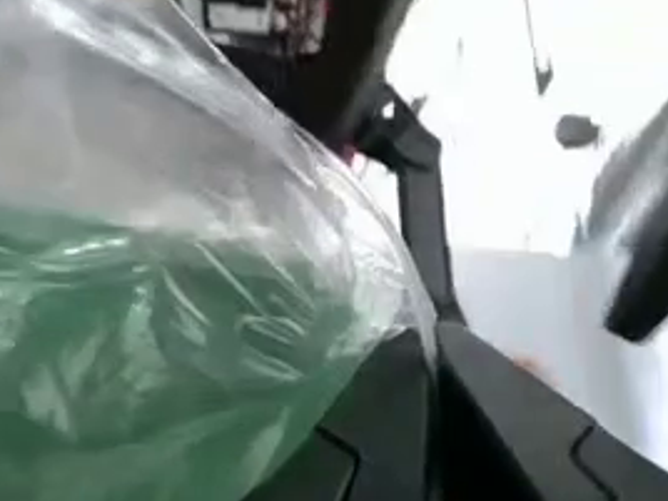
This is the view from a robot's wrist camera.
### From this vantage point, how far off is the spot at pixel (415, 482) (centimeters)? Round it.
I'd say 6 cm.

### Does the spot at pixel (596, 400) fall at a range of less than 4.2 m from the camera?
yes

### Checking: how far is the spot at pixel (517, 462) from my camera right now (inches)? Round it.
Roughly 3 in from the viewpoint.

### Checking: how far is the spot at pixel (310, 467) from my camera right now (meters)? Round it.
Around 0.07 m.

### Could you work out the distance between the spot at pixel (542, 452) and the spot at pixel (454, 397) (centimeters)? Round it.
~2 cm

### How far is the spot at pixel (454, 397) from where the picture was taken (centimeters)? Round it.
Around 9 cm.

